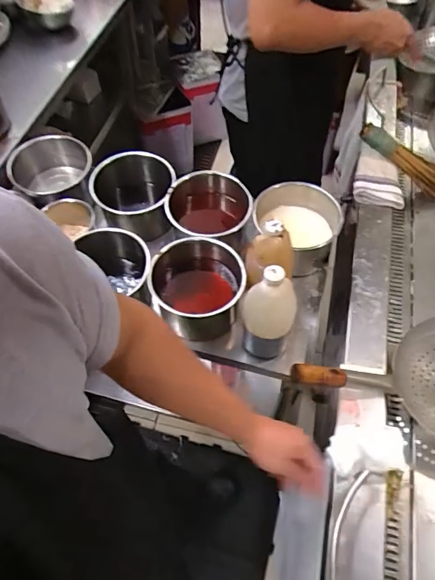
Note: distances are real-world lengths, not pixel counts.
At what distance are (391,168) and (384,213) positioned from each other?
19.0cm

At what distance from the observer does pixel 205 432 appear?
59.34 inches

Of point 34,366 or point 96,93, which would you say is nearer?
point 34,366

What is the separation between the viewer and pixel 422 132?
4.356 feet

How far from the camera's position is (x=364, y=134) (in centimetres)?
107.9

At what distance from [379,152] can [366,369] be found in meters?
0.593

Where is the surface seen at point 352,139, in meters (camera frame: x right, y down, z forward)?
(0.445, -0.494, 1.430)

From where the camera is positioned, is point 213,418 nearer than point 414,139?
Yes

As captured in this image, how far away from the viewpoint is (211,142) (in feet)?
7.636

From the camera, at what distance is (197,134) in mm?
2280

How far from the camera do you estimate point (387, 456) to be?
26.56 inches

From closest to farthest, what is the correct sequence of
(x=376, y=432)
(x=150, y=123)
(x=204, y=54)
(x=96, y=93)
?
(x=376, y=432) < (x=96, y=93) < (x=150, y=123) < (x=204, y=54)

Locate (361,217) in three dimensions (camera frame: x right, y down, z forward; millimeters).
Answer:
(346, -173, 1043)

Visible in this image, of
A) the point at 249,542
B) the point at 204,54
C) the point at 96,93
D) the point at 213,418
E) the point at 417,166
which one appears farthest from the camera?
the point at 204,54

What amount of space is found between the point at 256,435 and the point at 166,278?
364 millimetres

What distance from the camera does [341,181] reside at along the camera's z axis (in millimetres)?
1599

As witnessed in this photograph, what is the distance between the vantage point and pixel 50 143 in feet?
3.313

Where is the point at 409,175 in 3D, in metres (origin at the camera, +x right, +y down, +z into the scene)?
(0.501, -0.300, 1.136)

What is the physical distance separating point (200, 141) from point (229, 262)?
164.0 cm

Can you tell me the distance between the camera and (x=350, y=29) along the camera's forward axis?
0.841m

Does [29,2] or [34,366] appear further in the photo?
[29,2]

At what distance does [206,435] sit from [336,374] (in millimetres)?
891

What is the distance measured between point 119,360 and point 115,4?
1.344m
